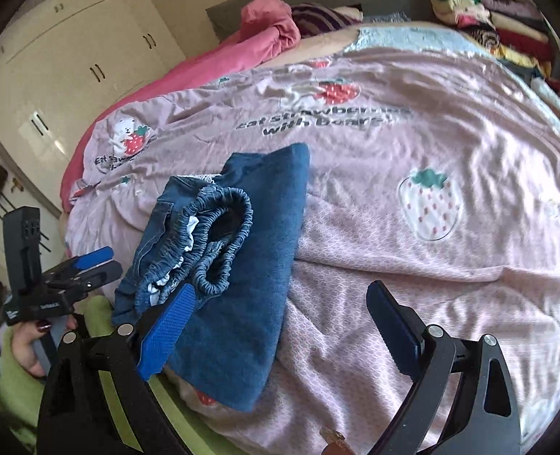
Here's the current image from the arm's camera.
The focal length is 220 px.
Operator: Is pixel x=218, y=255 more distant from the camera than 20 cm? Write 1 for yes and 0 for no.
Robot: 0
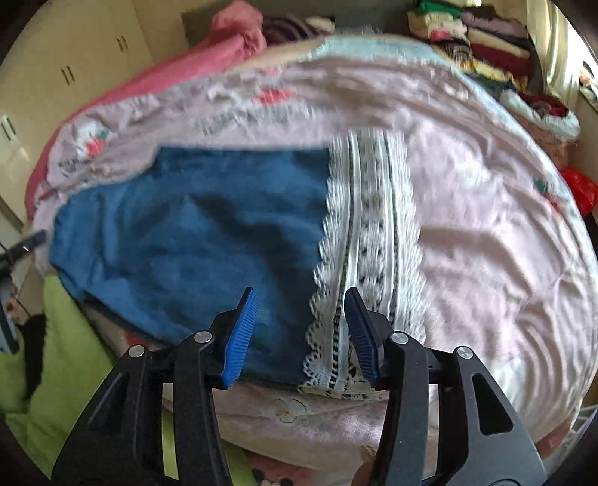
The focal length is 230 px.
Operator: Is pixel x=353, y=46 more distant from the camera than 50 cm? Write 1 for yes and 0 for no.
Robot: 1
